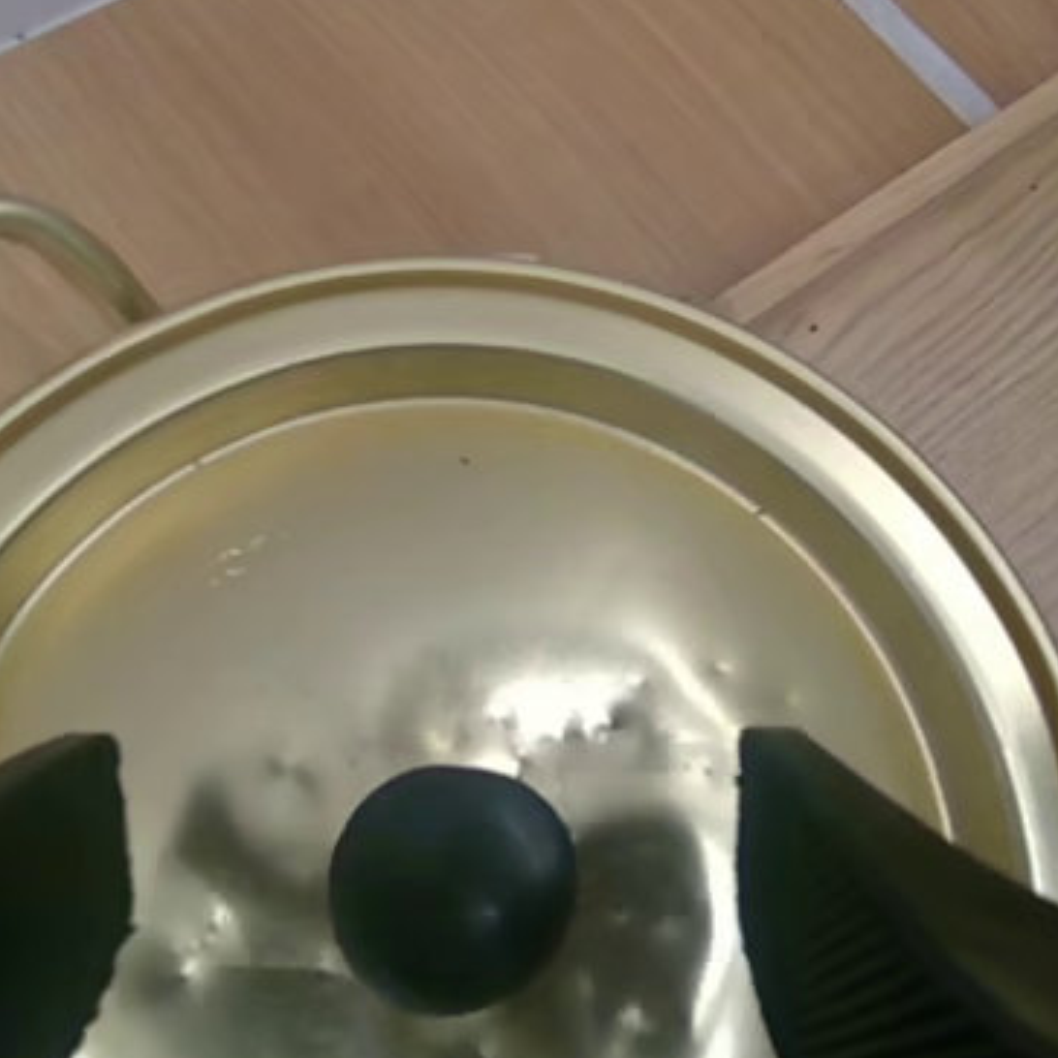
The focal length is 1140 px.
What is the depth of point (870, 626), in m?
0.158
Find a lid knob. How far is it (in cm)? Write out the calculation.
Position in the image: (454, 885)
Edges: (453, 765), (453, 1015)
Size in pixels = 1015 - 765 = 250 px
Physical size ~ 2.7 cm
Depth = focal length * physical size / size in pixels = 1140 * 2.7 / 250 = 12.3 cm
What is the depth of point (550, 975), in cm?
13.4
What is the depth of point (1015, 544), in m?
0.243
